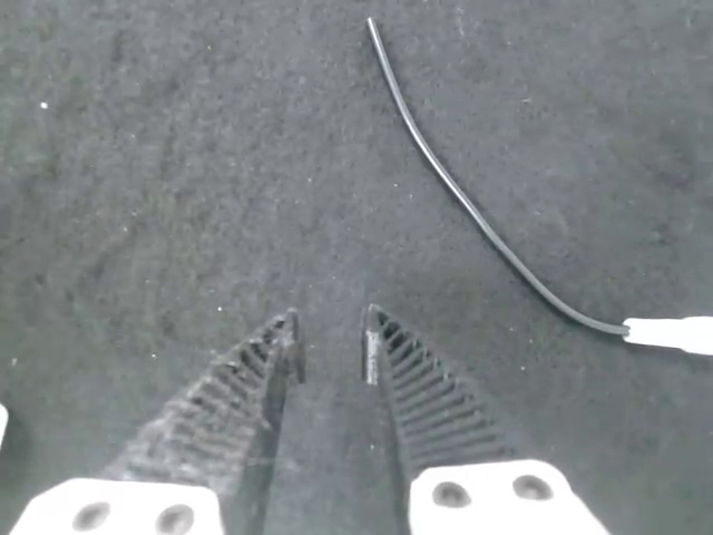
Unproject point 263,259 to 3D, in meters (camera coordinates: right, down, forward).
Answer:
(-0.027, 0.000, 0.154)

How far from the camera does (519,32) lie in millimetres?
157

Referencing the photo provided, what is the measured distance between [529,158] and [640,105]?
0.124 feet

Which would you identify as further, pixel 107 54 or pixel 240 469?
pixel 107 54

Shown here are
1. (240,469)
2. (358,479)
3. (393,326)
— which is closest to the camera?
(240,469)

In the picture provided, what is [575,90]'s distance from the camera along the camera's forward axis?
0.16 meters

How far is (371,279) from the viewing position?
0.15 m

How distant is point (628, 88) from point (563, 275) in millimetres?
61

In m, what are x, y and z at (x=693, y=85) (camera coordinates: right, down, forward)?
(0.106, -0.054, 0.156)

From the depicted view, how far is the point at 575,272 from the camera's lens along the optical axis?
6.08 inches

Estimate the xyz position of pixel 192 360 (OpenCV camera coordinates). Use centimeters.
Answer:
(-4.8, 3.0, 15.3)

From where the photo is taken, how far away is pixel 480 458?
0.276 feet

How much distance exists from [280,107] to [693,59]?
12.9cm

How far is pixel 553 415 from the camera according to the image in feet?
0.50

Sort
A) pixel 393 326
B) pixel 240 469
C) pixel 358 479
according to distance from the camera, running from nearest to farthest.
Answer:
pixel 240 469 < pixel 393 326 < pixel 358 479

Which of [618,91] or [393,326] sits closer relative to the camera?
[393,326]

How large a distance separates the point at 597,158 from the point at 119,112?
14.7 centimetres

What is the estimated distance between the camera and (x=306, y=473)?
0.15 meters

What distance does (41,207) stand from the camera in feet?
0.51

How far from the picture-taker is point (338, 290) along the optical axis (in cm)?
15.4

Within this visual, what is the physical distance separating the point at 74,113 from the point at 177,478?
4.92 inches

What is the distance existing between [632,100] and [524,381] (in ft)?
0.30

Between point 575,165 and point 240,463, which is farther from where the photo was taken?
point 575,165
